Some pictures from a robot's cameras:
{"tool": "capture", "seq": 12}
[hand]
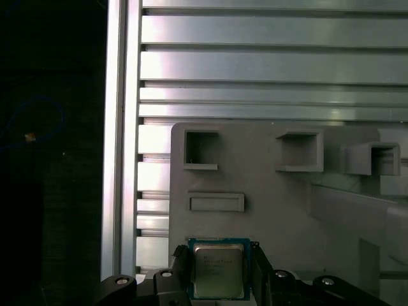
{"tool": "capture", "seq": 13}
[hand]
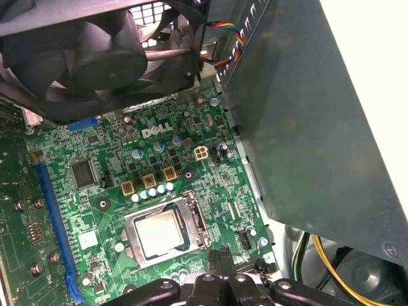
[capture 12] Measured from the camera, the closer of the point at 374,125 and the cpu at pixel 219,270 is the cpu at pixel 219,270.
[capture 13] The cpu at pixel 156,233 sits 8.1 inches from the camera.
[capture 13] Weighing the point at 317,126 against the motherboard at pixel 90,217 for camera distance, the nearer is the point at 317,126.
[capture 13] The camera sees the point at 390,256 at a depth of 4.0 inches.
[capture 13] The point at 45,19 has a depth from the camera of 3.1 inches.
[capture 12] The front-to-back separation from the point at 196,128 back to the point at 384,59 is 1.6 inches.
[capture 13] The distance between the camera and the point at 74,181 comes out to 8.2 inches.
